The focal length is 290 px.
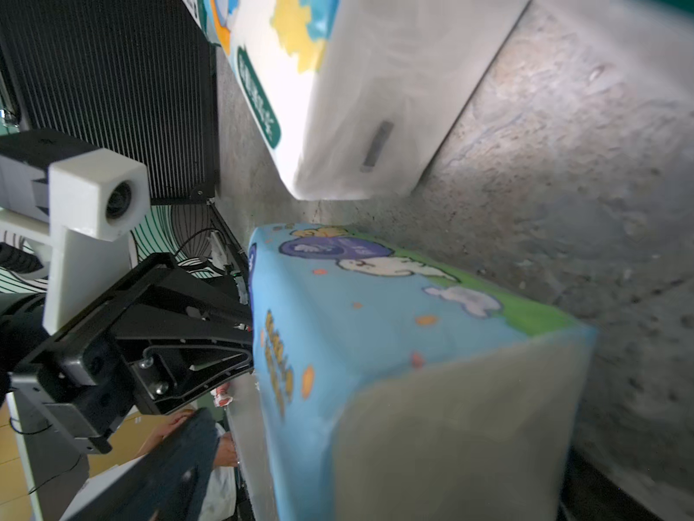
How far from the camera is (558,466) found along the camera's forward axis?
0.064 meters

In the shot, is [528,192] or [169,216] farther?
[169,216]

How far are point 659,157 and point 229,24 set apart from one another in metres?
0.136

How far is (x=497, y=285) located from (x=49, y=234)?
0.192 m

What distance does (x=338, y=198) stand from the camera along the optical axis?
103 millimetres

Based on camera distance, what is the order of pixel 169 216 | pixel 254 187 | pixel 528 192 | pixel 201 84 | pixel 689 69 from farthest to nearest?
pixel 169 216 > pixel 201 84 > pixel 254 187 > pixel 528 192 > pixel 689 69

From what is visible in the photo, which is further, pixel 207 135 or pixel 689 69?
pixel 207 135

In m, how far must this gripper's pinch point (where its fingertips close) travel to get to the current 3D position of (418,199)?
0.081

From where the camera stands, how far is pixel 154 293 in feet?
0.597

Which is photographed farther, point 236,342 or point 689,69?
point 236,342

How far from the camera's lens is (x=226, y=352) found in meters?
0.183

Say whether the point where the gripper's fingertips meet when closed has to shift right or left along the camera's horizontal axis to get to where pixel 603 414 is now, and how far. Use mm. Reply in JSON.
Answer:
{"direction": "right", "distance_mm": 63}

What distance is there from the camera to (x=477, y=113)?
94 mm

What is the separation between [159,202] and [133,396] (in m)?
0.344

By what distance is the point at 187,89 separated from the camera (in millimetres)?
392

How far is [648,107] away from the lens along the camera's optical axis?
0.061 m

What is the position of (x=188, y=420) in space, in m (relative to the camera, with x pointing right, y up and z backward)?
(-0.047, -0.045, -0.089)

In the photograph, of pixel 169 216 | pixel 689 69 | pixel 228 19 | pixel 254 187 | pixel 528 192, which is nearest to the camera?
pixel 689 69

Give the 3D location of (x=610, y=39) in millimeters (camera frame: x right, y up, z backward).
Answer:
(60, 47, -64)

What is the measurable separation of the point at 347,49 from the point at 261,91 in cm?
3.7

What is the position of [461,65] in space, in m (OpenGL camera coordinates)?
(0.033, 0.053, -0.083)

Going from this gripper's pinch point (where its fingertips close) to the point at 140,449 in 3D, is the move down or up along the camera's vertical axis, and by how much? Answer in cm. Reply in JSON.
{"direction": "down", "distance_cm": 58.5}

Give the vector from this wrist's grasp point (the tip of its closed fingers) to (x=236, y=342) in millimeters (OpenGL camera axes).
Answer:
(-68, 5, -78)

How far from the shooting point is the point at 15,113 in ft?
1.072

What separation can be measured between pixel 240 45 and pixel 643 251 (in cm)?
13.0

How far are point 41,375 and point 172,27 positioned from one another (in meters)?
0.385

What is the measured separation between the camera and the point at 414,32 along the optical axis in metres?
0.071
